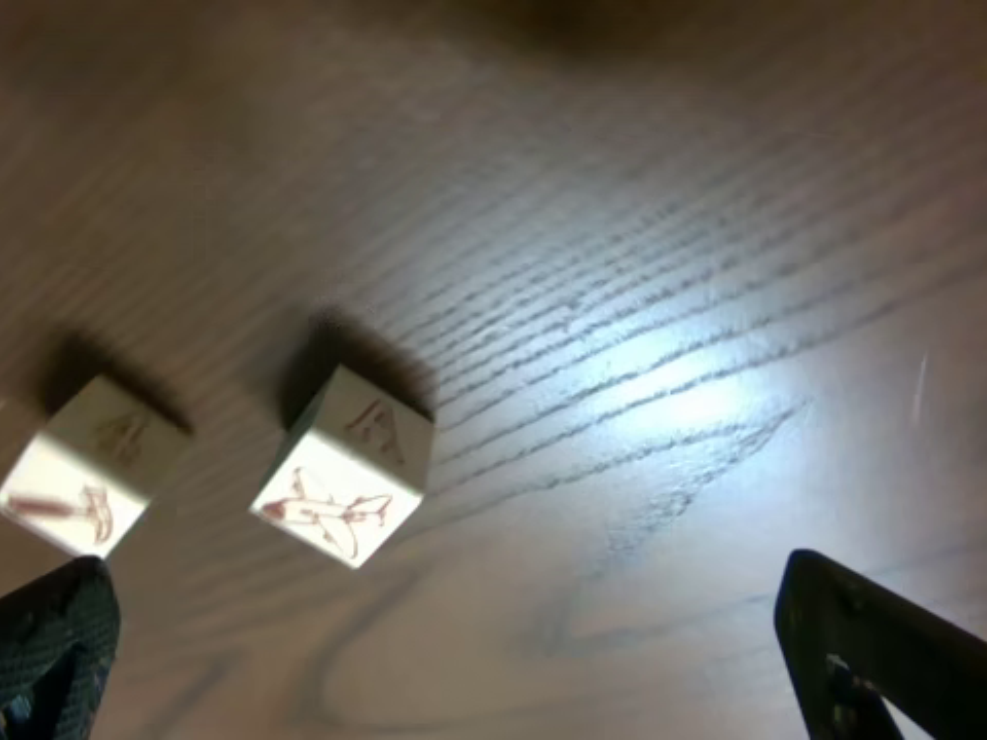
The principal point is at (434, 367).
how far away is the red aeroplane drawing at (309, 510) from the gripper's fingertips in x, y and z? use cm and camera axes x forward, y left, z up, measuring from the fingertips. (5.7, 2.8, 0.2)
